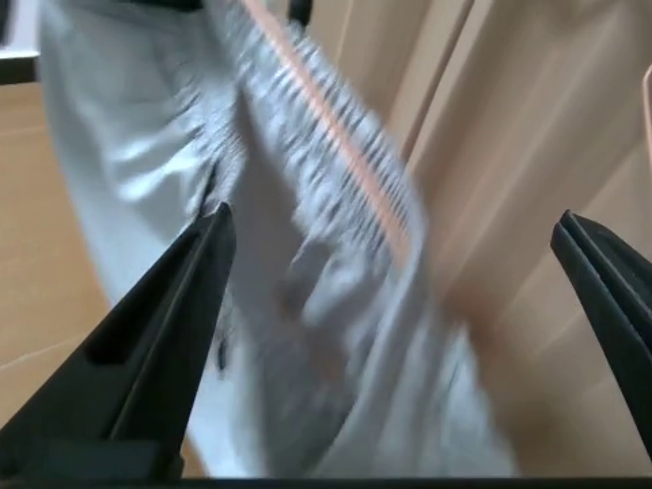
How far is the spot at pixel 448,139 from me, looking through this camera? No need to be exact. Answer in a sentence. -> The z-distance from the camera to the spot at pixel 448,139 is 64 centimetres.
How far is the spot at pixel 453,116 away from the spot at pixel 57,211? No need to be exact. Reply in plain English. -> Straight-line distance, the spot at pixel 453,116 to the spot at pixel 57,211: 114 centimetres.
Which one's further back, the spot at pixel 90,280 or the spot at pixel 453,116? Answer in a sentence. -> Checking the spot at pixel 90,280 against the spot at pixel 453,116, the farther from the camera turns out to be the spot at pixel 90,280.
